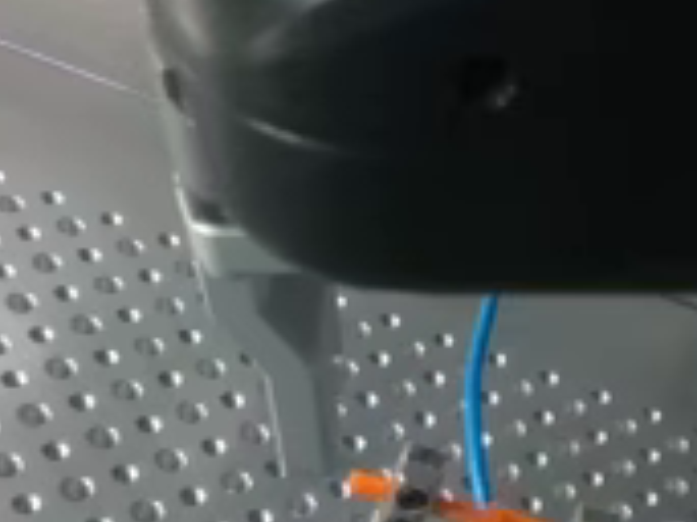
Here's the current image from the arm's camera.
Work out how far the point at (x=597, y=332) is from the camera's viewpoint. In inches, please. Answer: 18.0
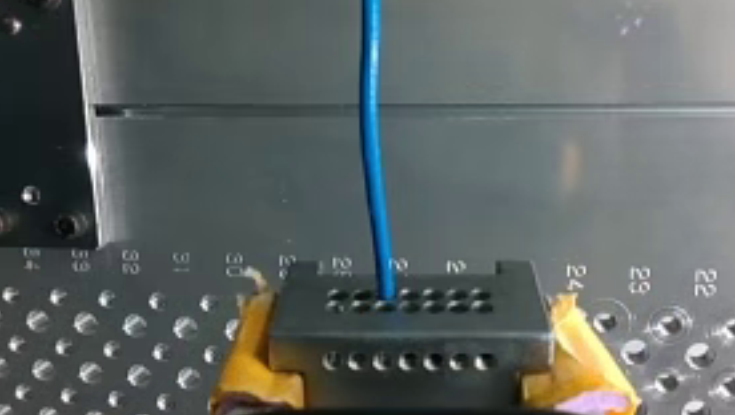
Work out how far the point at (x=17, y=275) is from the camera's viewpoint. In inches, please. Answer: 12.2
